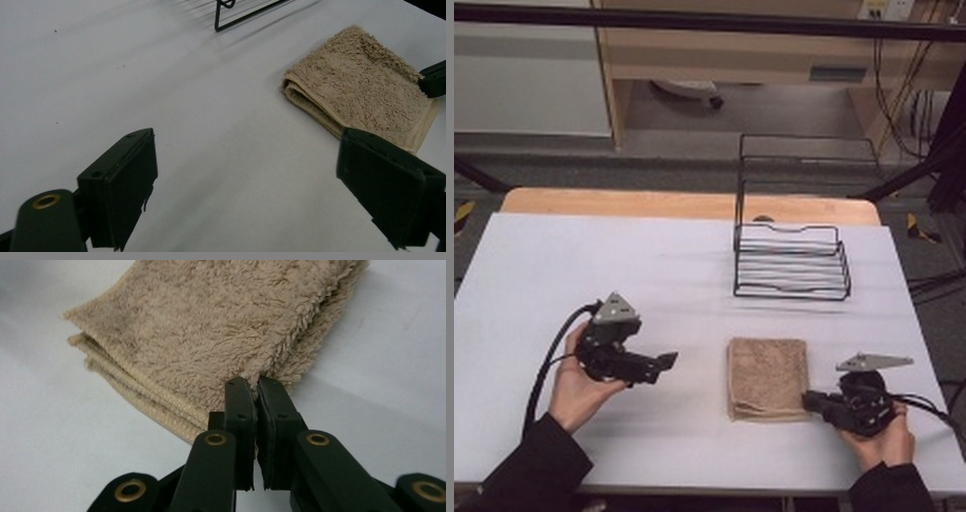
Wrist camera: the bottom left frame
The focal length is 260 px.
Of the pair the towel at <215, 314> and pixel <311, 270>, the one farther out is the towel at <215, 314>.
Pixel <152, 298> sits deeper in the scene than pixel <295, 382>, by 4.2 centimetres.
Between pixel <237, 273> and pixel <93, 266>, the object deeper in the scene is pixel <93, 266>.
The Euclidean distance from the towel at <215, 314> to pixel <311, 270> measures 4.7 centimetres.
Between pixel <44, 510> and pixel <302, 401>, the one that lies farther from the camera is pixel <44, 510>.
